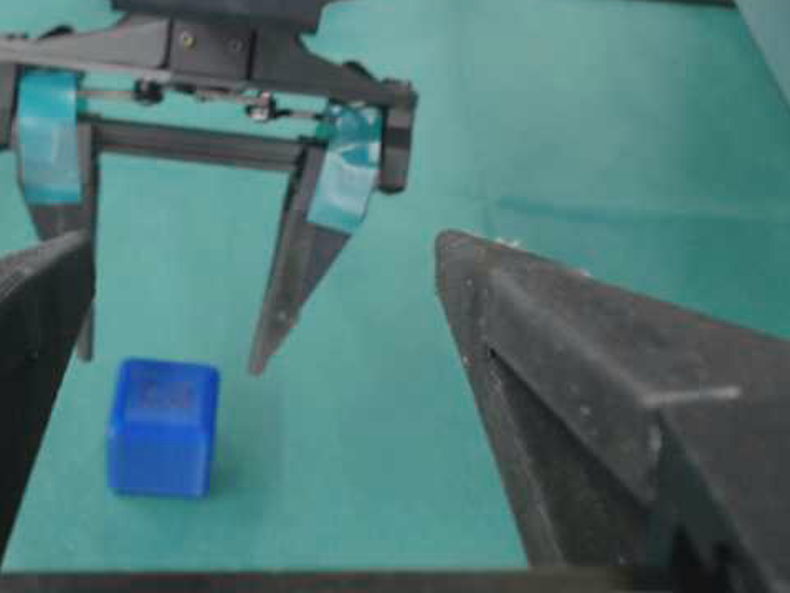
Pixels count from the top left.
<question>To grasp the blue block, what opening width is needed?</question>
<answer>Something like 3.9 centimeters.</answer>
